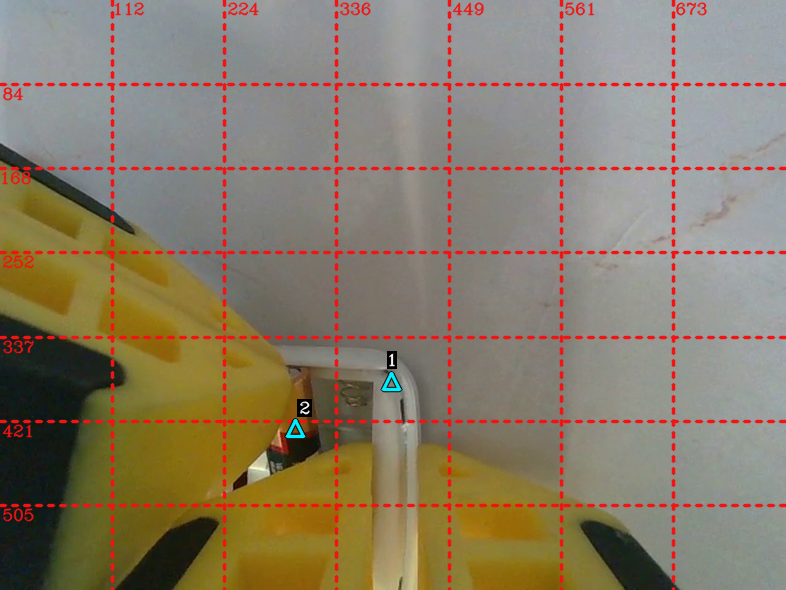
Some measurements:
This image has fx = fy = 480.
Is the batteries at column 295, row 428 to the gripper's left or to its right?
Left
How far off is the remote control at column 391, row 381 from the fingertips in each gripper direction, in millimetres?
Left: 1 mm, up: 17 mm, forward: 4 mm
